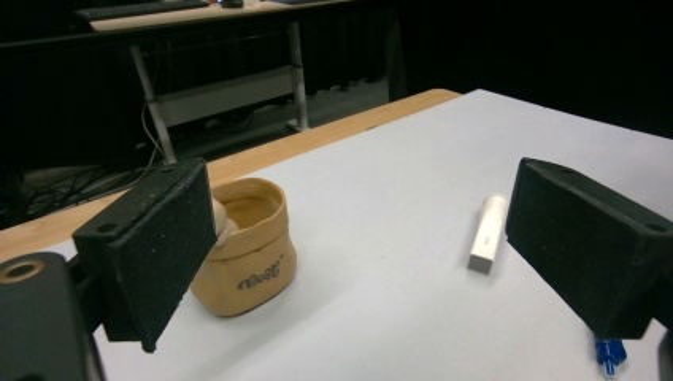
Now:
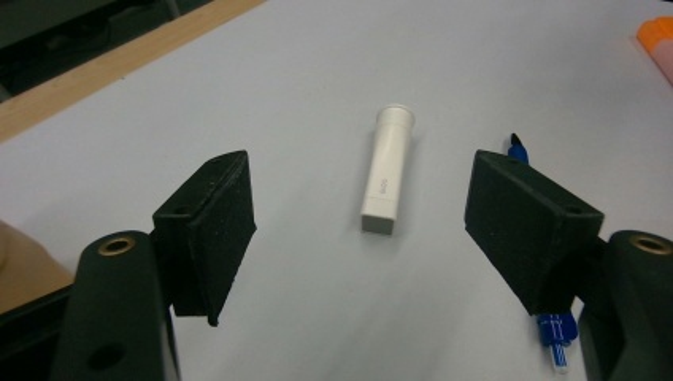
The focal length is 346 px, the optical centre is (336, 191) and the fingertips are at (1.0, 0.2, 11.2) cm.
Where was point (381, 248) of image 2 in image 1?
[480, 282]
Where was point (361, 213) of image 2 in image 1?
[469, 254]
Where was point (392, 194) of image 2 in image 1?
[492, 246]
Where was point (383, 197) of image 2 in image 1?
[486, 247]
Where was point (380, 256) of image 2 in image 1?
[479, 285]
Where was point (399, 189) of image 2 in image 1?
[497, 244]
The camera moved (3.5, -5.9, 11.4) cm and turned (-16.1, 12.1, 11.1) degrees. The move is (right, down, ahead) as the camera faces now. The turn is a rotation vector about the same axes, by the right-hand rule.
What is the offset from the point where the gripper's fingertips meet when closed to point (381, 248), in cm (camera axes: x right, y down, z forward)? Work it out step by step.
Same point in image 1: (480, 282)
Lens distortion: small
Corrected for the turn = (480, 282) rotated by (16.1, -12.1, -11.1) degrees = (402, 161)
Disparity in y = 161 - 248 = -87 px
Pixels from centre = 161 - 191 = -30 px
Depth = (focal length * move down - pixels from centre * move ahead) / disparity = (346 * (-5.9) - (-30) * 11.4) / (-87) = (-2041.4 - (-342)) / (-87) = -1699.4 / (-87) = 19.5 cm
Right of the camera = (x - centre x) * depth / focal length = (381 - 336) * 19.5 / 346 = 2.5 cm
Down from the camera = (y - centre y) * depth / focal length = (248 - 191) * 19.5 / 346 = 3.2 cm
Offset = (right, down, depth) - fingertips = (2.5, 3.2, 19.5) - (1.0, 0.2, 11.2) = (1.5, 3.0, 8.3) cm
If I closed now, would that point be between the fingertips? no
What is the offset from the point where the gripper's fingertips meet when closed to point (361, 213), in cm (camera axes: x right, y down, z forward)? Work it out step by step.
Same point in image 1: (469, 254)
Lens distortion: small
Corrected for the turn = (469, 254) rotated by (16.1, -12.1, -11.1) degrees = (390, 137)
Disparity in y = 137 - 213 = -76 px
Pixels from centre = 137 - 191 = -54 px
Depth = (focal length * move down - pixels from centre * move ahead) / disparity = (346 * (-5.9) - (-54) * 11.4) / (-76) = (-2041.4 - (-615.6)) / (-76) = -1425.8 / (-76) = 18.8 cm
Right of the camera = (x - centre x) * depth / focal length = (361 - 336) * 18.8 / 346 = 1.4 cm
Down from the camera = (y - centre y) * depth / focal length = (213 - 191) * 18.8 / 346 = 1.2 cm
Offset = (right, down, depth) - fingertips = (1.4, 1.2, 18.8) - (1.0, 0.2, 11.2) = (0.4, 1.0, 7.6) cm
If I closed now, would that point be between the fingertips? no
